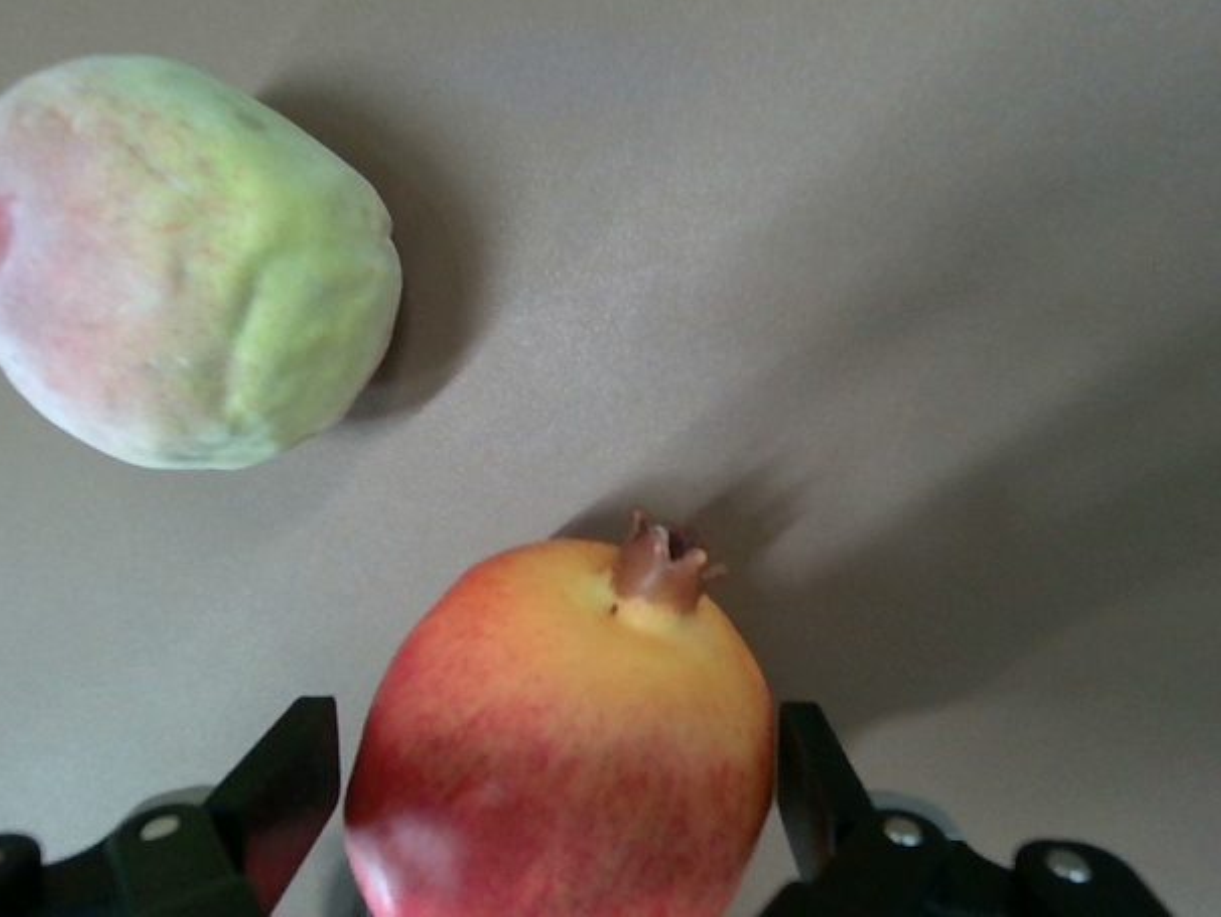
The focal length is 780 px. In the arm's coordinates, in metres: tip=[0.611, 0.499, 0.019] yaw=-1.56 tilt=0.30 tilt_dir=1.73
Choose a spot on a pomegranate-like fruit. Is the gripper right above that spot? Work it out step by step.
Pomegranate-like fruit: at (565, 746)
Going straight down, the gripper lands at: (566, 720)
Offset right in the image ~ 0.016 m
Offset up in the image ~ 0.021 m (as if seen from straight overhead; perspective puts the point's pixel below the landing spot)
Image right, in the arm's axes = (cos(yaw), sin(yaw)) = (cos(-1.56), sin(-1.56)) = (0.011, -1.000)
Image up, in the arm's axes = (-sin(yaw), cos(yaw)) = (1.000, 0.011)
Move = offset right * image right + offset up * image up = 0.016 * (0.011, -1.000) + 0.021 * (1.000, 0.011) = (0.021, -0.016) m
New position = tip + move = (0.611, 0.499) + (0.021, -0.016) = (0.632, 0.483) m
Length of the move = sqrt(0.021**2 + (-0.016)**2) = 0.026 m
Lined up (within 0.02 m)? 0.026 >= 0.02, so no
